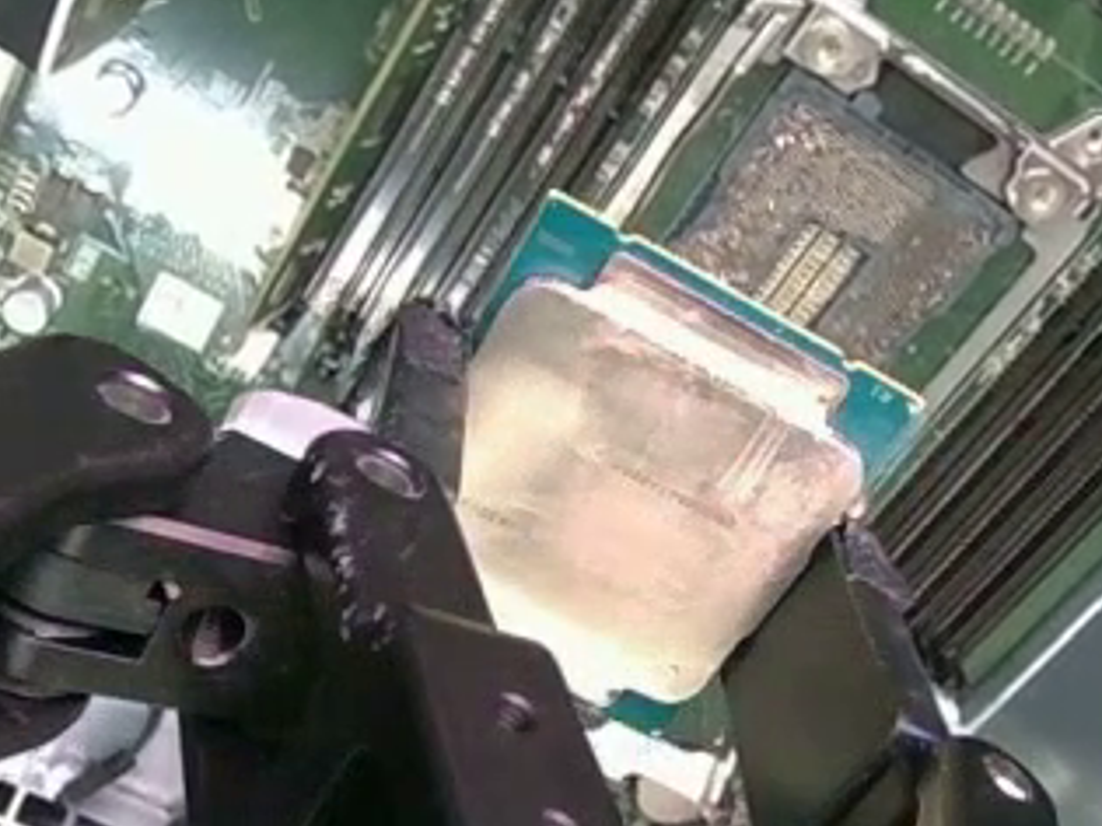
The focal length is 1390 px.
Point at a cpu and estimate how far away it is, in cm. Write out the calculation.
Pixel: (662, 484)
Endpoints: (465, 380), (796, 571)
Size in the image = sqrt((796 - 465)^2 + (571 - 380)^2) = 382 px
Actual size: about 4.1 cm
Distance from the camera = focal length * actual size / size in the image = 1390 * 4.1 / 382 = 14.9 cm
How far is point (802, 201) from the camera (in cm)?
24.3
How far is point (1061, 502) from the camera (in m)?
0.279
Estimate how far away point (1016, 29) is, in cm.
23.0
